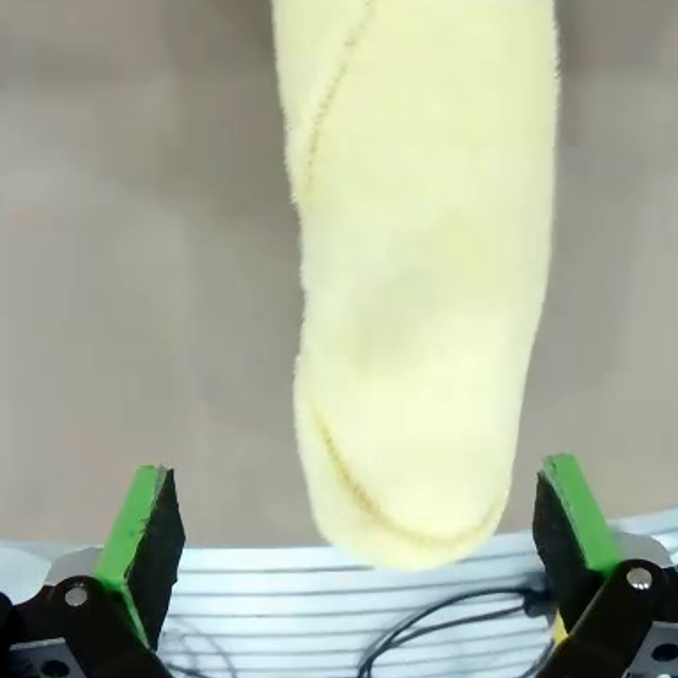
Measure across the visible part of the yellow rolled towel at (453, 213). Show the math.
Physical size: about 7.2 cm
Opposite edges: (300, 223), (552, 207)
Size in pixels = sqrt((552 - 300)^2 + (223 - 207)^2) = 253 px
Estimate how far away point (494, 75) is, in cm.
14.8
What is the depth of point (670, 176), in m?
0.236
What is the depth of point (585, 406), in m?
0.276
